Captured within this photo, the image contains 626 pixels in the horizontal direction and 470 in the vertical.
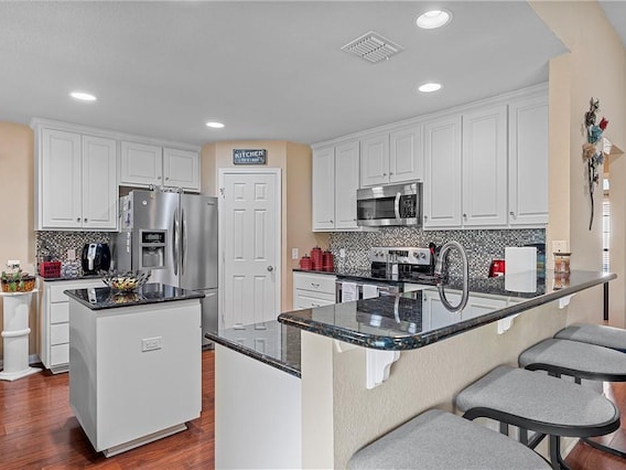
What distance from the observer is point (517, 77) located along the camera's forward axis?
9.17 feet

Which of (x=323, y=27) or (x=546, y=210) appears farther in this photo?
(x=546, y=210)

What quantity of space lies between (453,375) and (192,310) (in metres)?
1.77

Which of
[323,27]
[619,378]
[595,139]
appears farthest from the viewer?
[595,139]

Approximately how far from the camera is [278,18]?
6.83 ft

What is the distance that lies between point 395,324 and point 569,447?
6.90ft

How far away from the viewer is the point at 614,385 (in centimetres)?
324

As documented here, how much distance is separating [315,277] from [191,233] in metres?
1.49

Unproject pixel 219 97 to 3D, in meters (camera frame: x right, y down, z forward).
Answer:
(-0.76, -1.12, 3.25)

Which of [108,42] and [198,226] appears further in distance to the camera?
[198,226]

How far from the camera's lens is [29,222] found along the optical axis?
4191 mm

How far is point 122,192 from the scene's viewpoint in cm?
459

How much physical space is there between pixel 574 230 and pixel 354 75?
176 cm

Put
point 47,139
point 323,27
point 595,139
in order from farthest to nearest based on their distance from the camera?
point 47,139
point 595,139
point 323,27

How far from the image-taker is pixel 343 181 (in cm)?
456

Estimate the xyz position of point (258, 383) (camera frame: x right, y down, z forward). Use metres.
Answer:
(-0.19, 0.53, 1.40)

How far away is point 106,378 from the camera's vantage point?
7.54 feet

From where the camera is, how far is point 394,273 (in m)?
4.11

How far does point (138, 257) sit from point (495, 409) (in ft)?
12.3

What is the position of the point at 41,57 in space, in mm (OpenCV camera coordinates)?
(-1727, -1125, 2549)

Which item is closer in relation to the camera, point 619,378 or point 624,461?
point 619,378

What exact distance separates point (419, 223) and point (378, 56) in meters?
1.76

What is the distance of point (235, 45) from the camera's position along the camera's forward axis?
2362 millimetres
